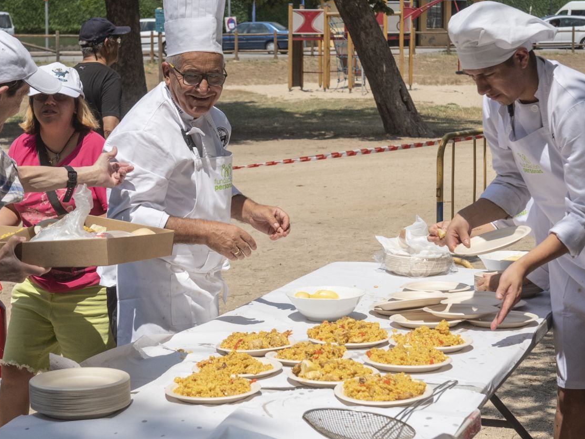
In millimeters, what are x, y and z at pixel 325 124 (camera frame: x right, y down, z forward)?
(685, -1958, 19715)

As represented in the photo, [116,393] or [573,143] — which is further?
[573,143]

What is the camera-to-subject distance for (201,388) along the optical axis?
268 cm

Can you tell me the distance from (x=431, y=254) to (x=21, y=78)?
2.16 metres

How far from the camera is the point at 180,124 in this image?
3.52 meters

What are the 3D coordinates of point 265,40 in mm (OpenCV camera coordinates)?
(-1009, -6689, 35561)

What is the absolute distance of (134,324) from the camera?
11.8ft

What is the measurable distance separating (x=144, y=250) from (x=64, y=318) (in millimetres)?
1074

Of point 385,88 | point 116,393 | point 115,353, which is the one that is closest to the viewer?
point 116,393

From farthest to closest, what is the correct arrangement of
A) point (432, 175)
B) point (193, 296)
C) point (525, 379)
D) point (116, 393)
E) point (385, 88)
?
point (385, 88) → point (432, 175) → point (525, 379) → point (193, 296) → point (116, 393)

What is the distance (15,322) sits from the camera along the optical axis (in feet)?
12.9

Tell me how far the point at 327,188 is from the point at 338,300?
8889 mm

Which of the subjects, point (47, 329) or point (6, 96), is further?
point (47, 329)

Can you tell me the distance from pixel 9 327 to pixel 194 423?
67.6 inches

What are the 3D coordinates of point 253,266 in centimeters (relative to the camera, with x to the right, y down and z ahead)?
(-34, 41, 836)

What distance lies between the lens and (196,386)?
2.70 meters

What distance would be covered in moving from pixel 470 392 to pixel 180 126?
1452mm

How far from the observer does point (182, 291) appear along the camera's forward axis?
3.62 metres

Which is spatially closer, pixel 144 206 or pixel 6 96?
pixel 6 96

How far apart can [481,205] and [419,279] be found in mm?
486

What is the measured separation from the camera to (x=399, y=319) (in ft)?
11.5

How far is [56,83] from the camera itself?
3.29 meters

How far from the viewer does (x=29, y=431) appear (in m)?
2.45
